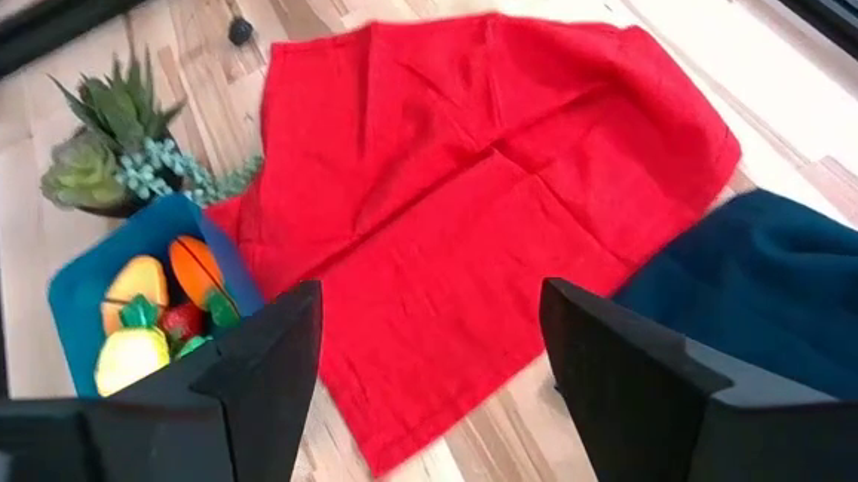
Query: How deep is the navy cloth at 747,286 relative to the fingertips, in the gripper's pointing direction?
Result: 17.0 centimeters.
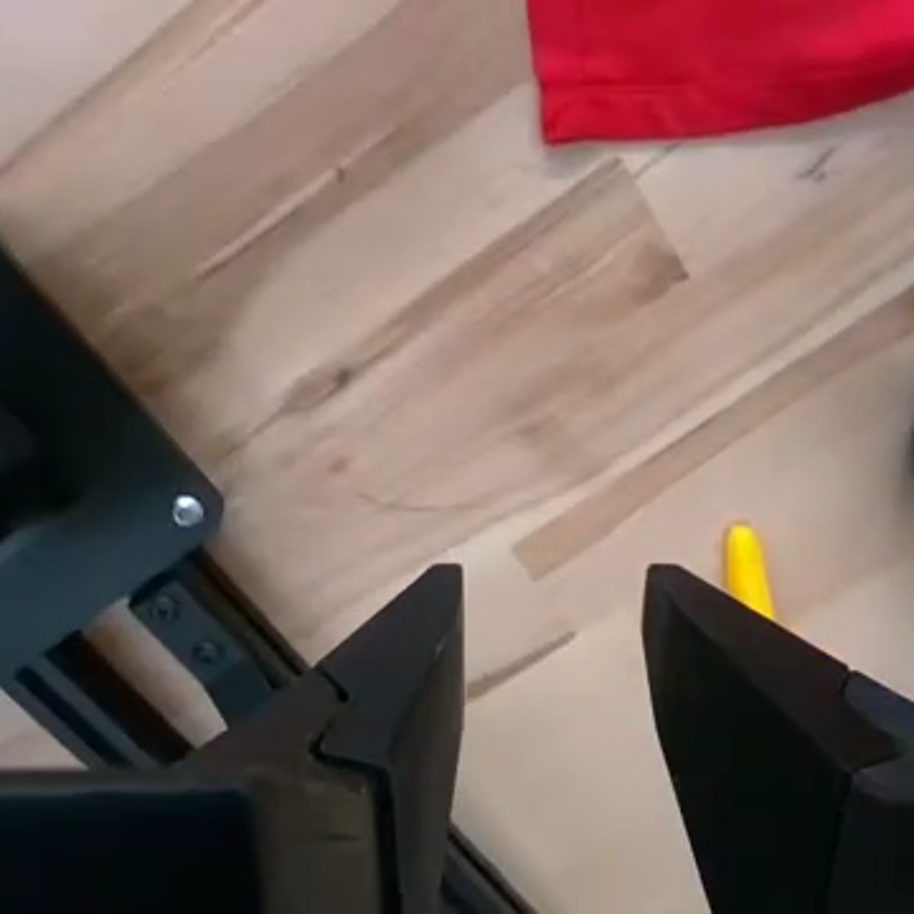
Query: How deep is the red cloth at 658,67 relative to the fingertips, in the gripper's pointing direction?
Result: 16.3 centimeters.
